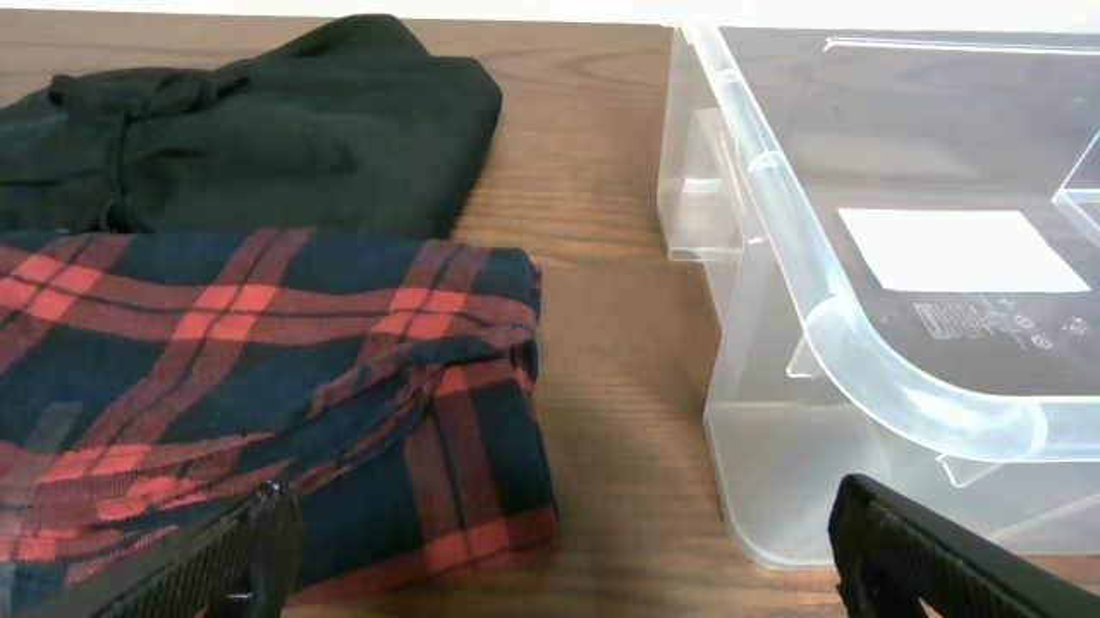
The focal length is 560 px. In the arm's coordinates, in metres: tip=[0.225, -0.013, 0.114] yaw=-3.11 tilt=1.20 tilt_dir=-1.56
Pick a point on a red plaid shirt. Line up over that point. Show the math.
Red plaid shirt: pixel (260, 395)
Going straight down, the gripper lands: below the image
Offset right in the image ~ -0.100 m
Offset up in the image ~ 0.071 m
Image right, in the arm's axes = (cos(yaw), sin(yaw)) = (cos(-3.11), sin(-3.11)) = (-1.000, -0.032)
Image up, in the arm's axes = (-sin(yaw), cos(yaw)) = (0.032, -1.000)
Move = offset right * image right + offset up * image up = -0.100 * (-1.000, -0.032) + 0.071 * (0.032, -1.000) = (0.102, -0.068) m
Goal = tip + move = (0.225, -0.013) + (0.102, -0.068) = (0.327, -0.081) m
Distance to move = sqrt(0.102**2 + (-0.068)**2) = 0.123 m
Already lined up (within 0.02 m)? 0.123 >= 0.02, so no
